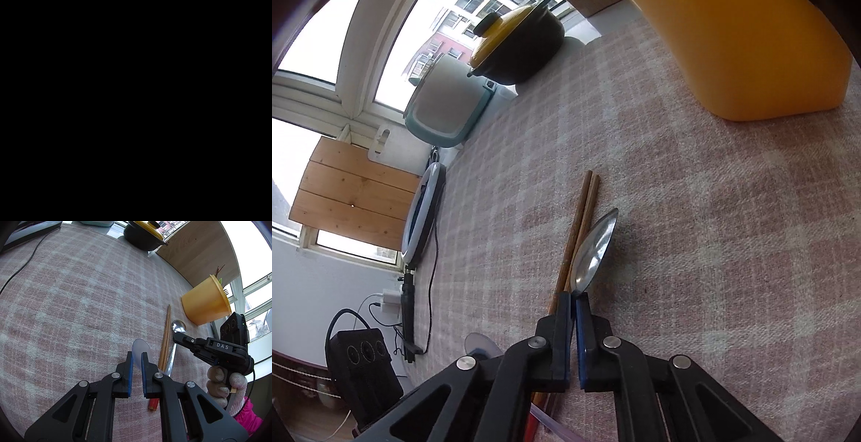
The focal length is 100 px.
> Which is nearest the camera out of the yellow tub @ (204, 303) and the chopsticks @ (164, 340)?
The chopsticks.
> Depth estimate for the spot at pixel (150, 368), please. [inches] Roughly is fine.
About 3 inches.
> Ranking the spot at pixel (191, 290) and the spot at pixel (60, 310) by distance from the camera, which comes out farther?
The spot at pixel (191, 290).
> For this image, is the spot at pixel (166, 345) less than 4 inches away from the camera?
No.
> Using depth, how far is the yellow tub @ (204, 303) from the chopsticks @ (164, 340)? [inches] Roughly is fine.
About 7 inches.
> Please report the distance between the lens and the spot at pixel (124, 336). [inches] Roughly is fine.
About 6 inches.
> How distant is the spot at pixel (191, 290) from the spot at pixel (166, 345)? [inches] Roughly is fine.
About 9 inches.
